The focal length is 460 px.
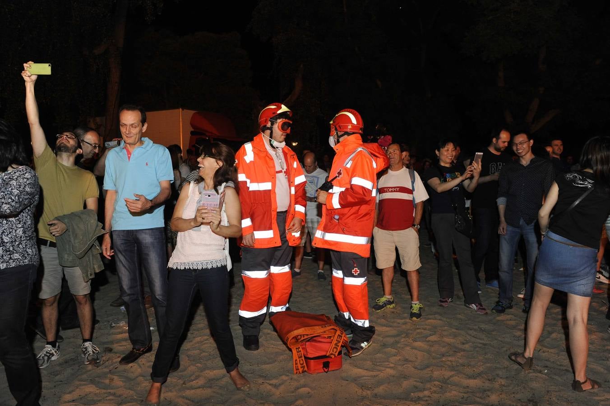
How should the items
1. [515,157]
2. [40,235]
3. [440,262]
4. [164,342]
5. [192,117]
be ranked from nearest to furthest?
[164,342], [40,235], [440,262], [515,157], [192,117]

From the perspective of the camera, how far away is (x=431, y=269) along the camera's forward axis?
8273mm

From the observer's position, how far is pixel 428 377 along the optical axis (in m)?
4.11

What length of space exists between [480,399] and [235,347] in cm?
244

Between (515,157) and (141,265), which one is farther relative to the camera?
(515,157)

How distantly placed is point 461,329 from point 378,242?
1393mm

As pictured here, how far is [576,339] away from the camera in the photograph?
3.76 meters

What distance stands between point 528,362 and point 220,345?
2783 mm

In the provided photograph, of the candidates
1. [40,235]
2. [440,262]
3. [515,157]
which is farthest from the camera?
[515,157]

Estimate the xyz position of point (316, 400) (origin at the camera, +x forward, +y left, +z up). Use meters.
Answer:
(3.72, -0.09, -1.60)

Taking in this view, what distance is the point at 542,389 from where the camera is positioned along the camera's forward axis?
3869 mm

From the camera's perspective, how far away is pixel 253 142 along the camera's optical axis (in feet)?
15.7

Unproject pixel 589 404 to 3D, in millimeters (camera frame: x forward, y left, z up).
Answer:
(3635, -2249, -1595)

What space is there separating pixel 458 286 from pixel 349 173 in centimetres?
352

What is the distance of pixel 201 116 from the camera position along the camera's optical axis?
1683 centimetres

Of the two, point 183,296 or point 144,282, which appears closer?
point 183,296

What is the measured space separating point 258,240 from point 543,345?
315 cm

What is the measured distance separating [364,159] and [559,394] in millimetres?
2604

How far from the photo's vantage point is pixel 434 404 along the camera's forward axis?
3664mm

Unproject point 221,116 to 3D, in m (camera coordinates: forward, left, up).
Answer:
(18.19, 3.32, 3.42)

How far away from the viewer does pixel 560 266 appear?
3.78m

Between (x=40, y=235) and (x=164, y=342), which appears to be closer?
(x=164, y=342)

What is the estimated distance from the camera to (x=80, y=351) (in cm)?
468
